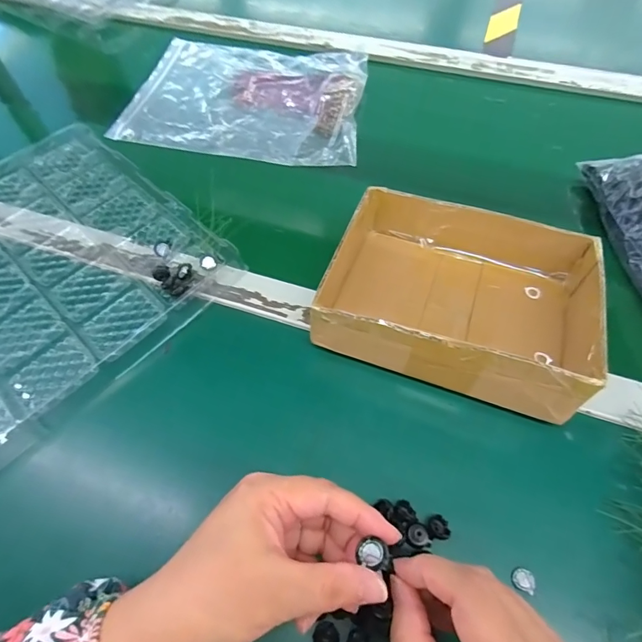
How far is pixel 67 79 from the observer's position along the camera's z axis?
1192mm

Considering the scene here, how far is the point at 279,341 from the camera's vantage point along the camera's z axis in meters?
0.363

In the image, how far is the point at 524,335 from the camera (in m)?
0.359

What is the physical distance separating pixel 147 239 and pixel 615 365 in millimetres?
478

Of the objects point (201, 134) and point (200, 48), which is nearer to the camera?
point (201, 134)

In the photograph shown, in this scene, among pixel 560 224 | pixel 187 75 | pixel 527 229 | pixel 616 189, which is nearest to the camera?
pixel 527 229

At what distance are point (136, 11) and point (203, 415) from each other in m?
0.729

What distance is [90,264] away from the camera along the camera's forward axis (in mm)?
420

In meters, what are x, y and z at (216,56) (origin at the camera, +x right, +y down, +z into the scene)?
(-0.153, -0.387, 0.618)

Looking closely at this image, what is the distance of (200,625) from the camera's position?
179mm

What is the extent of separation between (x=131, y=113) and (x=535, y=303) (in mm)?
549

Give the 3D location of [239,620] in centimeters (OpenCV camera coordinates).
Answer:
(-3.5, 13.0, 18.3)

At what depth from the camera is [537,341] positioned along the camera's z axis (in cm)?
35.5

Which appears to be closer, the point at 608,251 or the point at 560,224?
the point at 608,251

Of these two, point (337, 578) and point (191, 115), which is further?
point (191, 115)

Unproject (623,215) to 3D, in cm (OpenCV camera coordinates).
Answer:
(29.0, -10.2, 40.5)

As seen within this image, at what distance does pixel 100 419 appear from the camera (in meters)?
0.337

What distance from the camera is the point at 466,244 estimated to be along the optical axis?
1.336 feet

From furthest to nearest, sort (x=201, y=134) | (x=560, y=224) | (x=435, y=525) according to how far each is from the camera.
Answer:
(x=201, y=134) → (x=560, y=224) → (x=435, y=525)

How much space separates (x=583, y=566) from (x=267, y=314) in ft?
0.976

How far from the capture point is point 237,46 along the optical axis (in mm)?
634

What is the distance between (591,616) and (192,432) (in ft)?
0.968

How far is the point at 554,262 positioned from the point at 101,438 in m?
0.412
